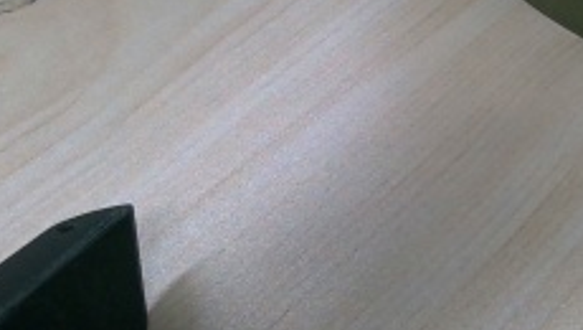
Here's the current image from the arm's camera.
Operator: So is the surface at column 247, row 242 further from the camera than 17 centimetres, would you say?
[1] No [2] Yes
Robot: [1] No
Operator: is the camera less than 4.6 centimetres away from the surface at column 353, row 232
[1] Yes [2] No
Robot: [2] No
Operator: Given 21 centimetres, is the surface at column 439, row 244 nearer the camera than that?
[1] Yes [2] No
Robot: [1] Yes
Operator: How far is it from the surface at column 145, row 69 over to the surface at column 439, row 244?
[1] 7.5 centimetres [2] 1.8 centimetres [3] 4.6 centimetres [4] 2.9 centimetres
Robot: [1] 7.5 centimetres
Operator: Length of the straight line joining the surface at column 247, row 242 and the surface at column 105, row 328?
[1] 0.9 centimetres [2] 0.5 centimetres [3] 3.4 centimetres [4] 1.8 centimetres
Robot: [3] 3.4 centimetres
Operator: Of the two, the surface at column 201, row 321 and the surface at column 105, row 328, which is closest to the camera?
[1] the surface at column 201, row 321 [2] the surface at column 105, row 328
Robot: [2] the surface at column 105, row 328
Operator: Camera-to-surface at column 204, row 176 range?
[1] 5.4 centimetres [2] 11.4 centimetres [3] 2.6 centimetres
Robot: [2] 11.4 centimetres
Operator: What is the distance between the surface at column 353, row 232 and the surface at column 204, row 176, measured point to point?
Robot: 3.2 centimetres
